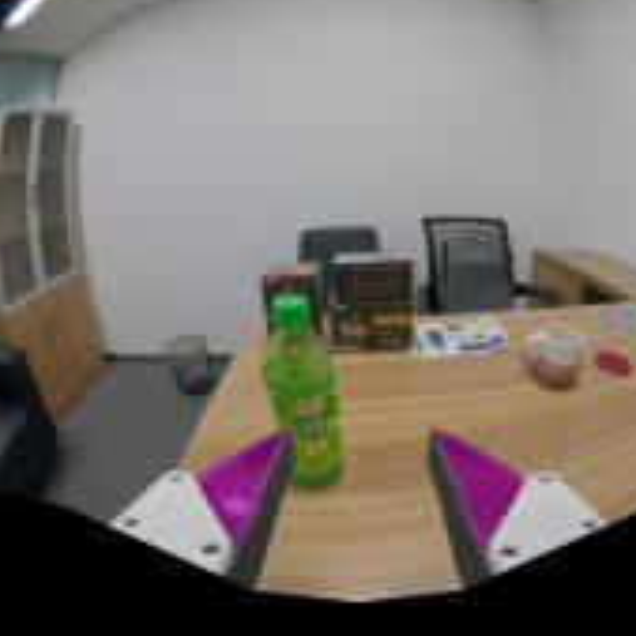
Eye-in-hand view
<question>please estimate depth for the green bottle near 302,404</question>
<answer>Roughly 284 mm.</answer>
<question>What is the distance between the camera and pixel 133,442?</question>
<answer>It's roughly 1532 mm from the lens.</answer>
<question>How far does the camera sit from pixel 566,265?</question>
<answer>That's 1044 mm.</answer>
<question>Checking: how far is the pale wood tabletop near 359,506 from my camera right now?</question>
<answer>Looks like 308 mm.</answer>
